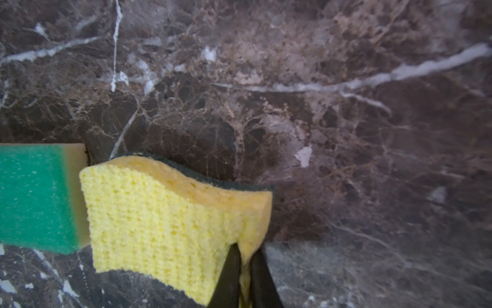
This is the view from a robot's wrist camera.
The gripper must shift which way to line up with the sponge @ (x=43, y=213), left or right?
Pretty sure it's left.
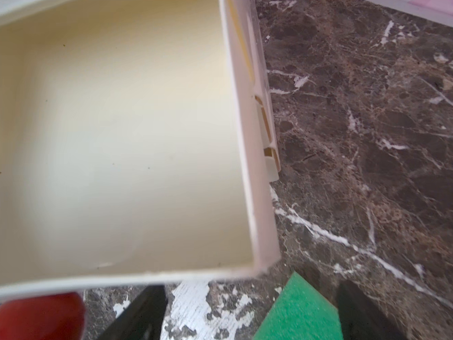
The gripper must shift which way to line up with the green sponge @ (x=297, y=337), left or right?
Pretty sure it's right.
